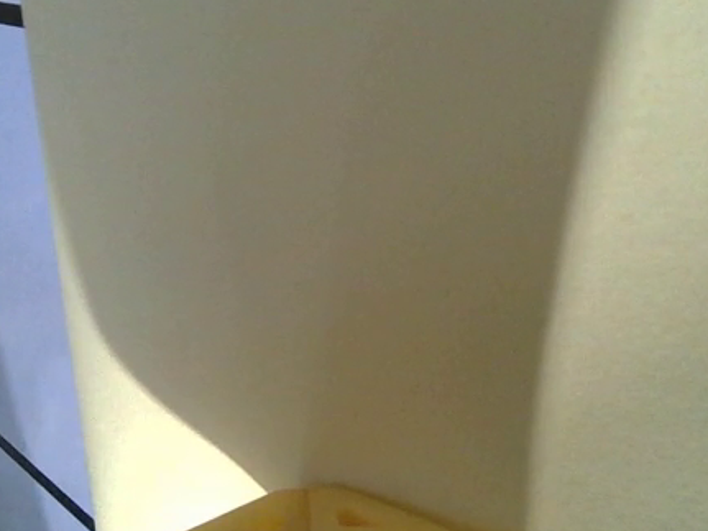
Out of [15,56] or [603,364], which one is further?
[15,56]

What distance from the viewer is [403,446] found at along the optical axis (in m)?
0.081

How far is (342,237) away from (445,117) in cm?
1.9

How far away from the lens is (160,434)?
111 millimetres

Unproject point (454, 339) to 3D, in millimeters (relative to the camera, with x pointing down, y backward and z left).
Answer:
(8, -74, -11)

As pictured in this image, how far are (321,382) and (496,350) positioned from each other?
0.025m

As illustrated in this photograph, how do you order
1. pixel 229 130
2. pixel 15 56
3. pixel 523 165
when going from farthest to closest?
pixel 15 56
pixel 229 130
pixel 523 165

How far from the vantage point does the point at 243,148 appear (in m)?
0.085

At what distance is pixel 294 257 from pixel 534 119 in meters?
0.034

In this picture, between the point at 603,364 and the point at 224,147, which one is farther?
the point at 224,147

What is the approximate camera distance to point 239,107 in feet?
0.274

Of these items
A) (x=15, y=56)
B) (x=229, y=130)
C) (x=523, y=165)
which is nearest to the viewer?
(x=523, y=165)

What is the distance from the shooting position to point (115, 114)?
0.100 metres

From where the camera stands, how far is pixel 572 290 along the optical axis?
6.6 cm

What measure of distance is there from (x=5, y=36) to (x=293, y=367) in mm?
88

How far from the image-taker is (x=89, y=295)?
11.5 cm

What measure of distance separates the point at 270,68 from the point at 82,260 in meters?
0.057

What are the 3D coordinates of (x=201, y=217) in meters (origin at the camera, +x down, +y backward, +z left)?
(-0.007, -0.093, 0.022)

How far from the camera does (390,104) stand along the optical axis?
71 millimetres

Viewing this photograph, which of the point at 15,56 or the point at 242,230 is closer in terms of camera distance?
the point at 242,230

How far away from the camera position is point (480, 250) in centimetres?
7.0

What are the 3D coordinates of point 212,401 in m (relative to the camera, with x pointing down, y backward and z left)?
(0.021, -0.100, 0.022)
